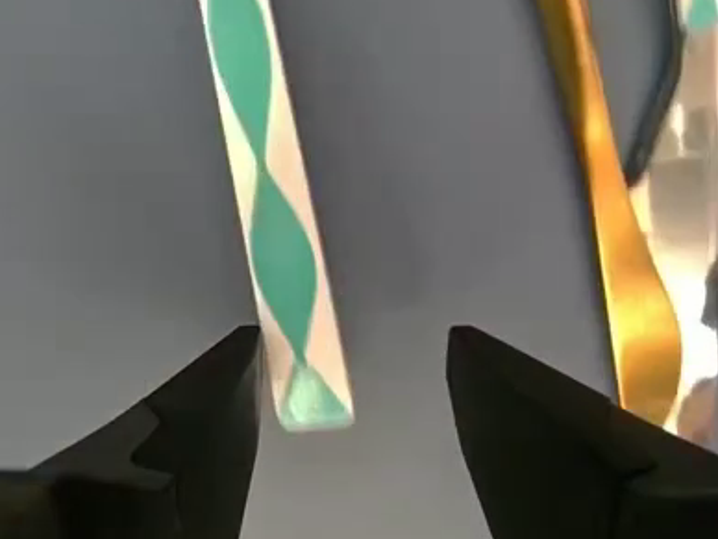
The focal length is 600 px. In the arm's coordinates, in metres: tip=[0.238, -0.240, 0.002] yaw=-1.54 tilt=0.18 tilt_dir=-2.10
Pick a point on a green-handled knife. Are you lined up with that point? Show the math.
Green-handled knife: at (676, 158)
Spot straight below the gripper: (344, 327)
Error right in the image ≈ 0.064 m
Error up in the image ≈ 0.030 m
Image right, in the arm's axes = (cos(yaw), sin(yaw)) = (cos(-1.54), sin(-1.54)) = (0.031, -1.000)
Image up, in the arm's axes = (-sin(yaw), cos(yaw)) = (1.000, 0.031)
Move = error right × image right + error up × image up = 0.064 × (0.031, -1.000) + 0.030 × (1.000, 0.031) = (0.032, -0.063) m
New position = tip + move = (0.238, -0.240) + (0.032, -0.063) = (0.270, -0.303) m
Distance to move = √(0.032² + (-0.063)²) = 0.071 m
Lined up (within 0.02 m)? 0.071 ≥ 0.02, so no
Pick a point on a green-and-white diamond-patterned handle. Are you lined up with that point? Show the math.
Green-and-white diamond-patterned handle: at (295, 300)
Spot straight below the gripper: (344, 327)
Error right in the image ≈ -0.010 m
Error up in the image ≈ 0.006 m
Image right, in the arm's axes = (cos(yaw), sin(yaw)) = (cos(-1.54), sin(-1.54)) = (0.031, -1.000)
Image up, in the arm's axes = (-sin(yaw), cos(yaw)) = (1.000, 0.031)
Move = error right × image right + error up × image up = -0.010 × (0.031, -1.000) + 0.006 × (1.000, 0.031) = (0.006, 0.010) m
New position = tip + move = (0.238, -0.240) + (0.006, 0.010) = (0.244, -0.230) m
Distance to move = √(0.006² + 0.010²) = 0.012 m
Lined up (within 0.02 m)? 0.012 < 0.02, so yes
